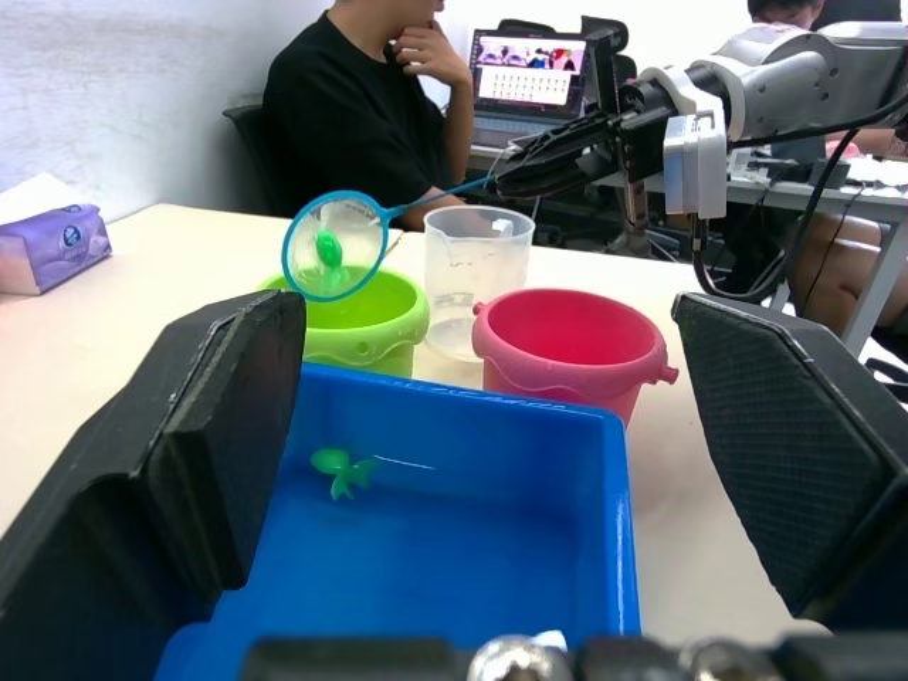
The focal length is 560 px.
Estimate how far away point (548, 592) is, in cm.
25.2
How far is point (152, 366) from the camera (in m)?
0.065
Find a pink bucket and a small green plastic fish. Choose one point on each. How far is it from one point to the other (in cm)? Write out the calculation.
Pink bucket: at (549, 344), depth ≈ 38.1 cm
Small green plastic fish: at (332, 461), depth ≈ 30.3 cm
Gap in the image plane ≈ 14.7 cm
Depth gap = 38.1 − 30.3 = 7.8 cm
Straight-line distance = √(gap in the image plane² + depth gap²) = √(14.7² + 7.8²) = 16.6 cm
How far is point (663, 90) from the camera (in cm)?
32.2
